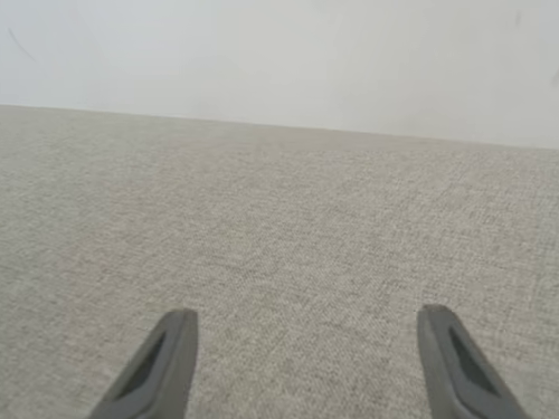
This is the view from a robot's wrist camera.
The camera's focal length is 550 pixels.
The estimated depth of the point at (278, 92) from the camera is 53.6 cm.
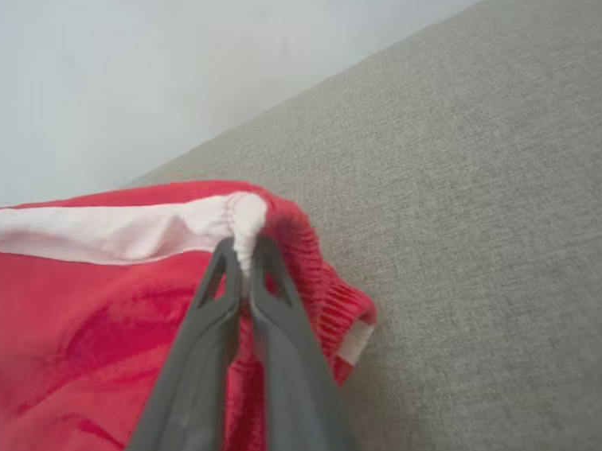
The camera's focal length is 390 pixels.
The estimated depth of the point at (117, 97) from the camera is 54.1 cm.
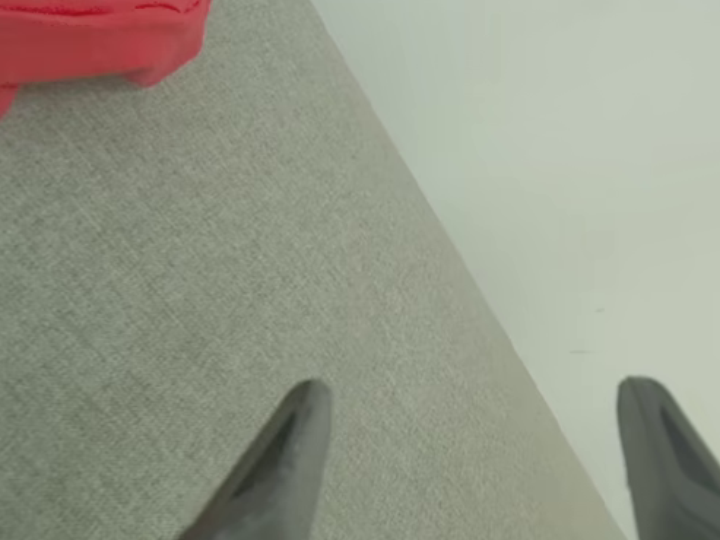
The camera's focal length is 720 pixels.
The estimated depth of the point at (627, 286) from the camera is 61.3 cm.
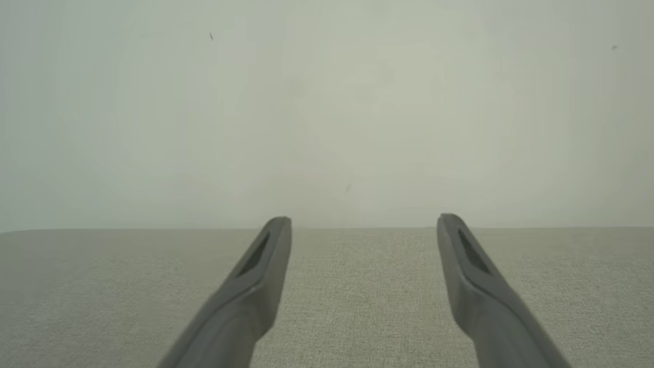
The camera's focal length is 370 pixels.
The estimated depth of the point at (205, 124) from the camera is 64.4 cm.
